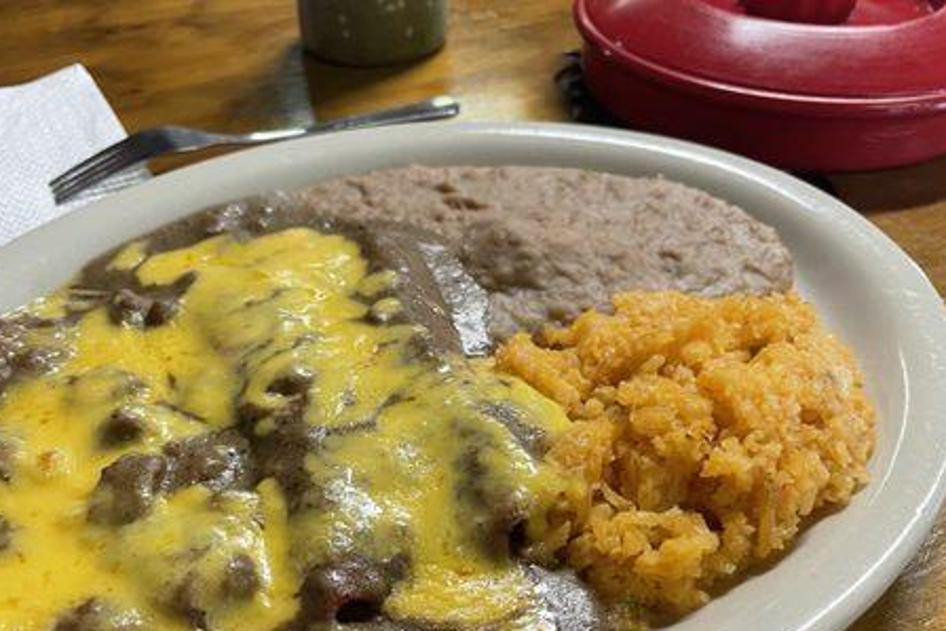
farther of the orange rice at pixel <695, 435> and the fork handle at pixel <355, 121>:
The fork handle.
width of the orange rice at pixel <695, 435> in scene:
3.8in.
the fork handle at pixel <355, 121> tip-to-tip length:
4.2in.
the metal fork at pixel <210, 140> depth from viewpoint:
29.3in.
